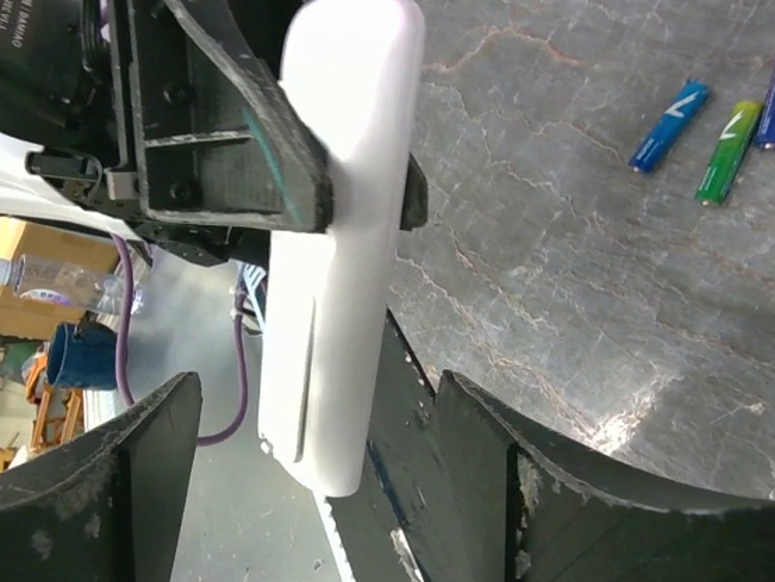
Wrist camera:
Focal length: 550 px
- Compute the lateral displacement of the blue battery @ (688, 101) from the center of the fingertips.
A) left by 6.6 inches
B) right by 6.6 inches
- B)
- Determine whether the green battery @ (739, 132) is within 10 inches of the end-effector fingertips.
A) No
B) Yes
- B)
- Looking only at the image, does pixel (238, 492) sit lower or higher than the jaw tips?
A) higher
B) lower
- B)
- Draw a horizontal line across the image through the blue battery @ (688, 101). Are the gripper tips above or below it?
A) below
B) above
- A)
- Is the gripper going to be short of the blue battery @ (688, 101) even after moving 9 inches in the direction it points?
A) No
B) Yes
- A)
